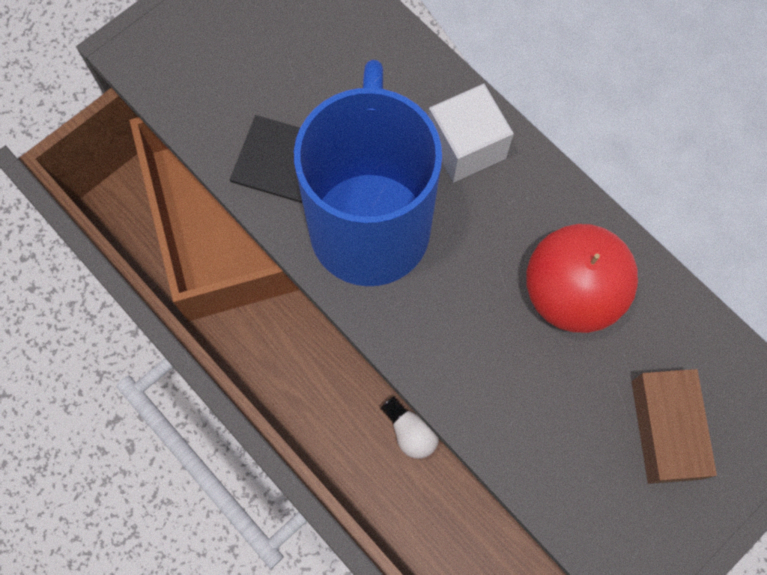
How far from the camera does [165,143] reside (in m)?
0.559

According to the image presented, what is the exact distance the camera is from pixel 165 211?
0.639 meters

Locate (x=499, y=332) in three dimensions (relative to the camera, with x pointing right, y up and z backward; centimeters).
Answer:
(6.7, -2.6, -51.8)

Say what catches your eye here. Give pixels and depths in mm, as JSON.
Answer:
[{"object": "tile", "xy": [269, 159], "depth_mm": 545}, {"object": "mug", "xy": [368, 176], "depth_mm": 542}]

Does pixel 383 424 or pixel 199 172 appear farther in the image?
pixel 383 424

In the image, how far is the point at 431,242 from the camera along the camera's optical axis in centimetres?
53.4

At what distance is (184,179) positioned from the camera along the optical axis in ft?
2.159

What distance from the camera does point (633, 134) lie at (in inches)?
64.46

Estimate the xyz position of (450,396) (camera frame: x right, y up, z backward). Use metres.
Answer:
(0.038, -0.061, -0.507)

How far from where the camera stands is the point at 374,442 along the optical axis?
23.83 inches

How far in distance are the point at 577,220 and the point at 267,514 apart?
0.348 m

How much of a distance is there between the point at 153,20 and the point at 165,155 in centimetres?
11.4

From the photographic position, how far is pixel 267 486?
0.718m

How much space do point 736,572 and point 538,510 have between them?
302 mm

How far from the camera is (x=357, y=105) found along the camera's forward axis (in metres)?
0.460

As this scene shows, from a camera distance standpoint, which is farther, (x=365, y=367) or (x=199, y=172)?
(x=365, y=367)

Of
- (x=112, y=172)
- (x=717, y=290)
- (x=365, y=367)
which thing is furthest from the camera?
(x=717, y=290)

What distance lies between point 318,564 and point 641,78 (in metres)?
1.260
